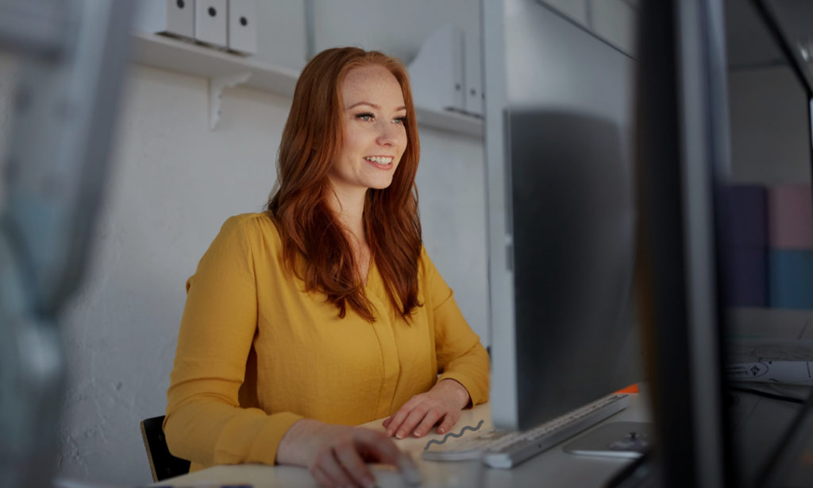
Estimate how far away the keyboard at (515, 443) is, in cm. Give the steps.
Endpoints: (422, 456), (634, 393)
True span ~ 27.8 cm
Span in the image = sqrt((634 - 422)**2 + (456 - 393)**2) = 221 px
Focal length ~ 710 px
Distance = focal length * true span / span in the image = 710 * 27.8 / 221 = 89.3 cm
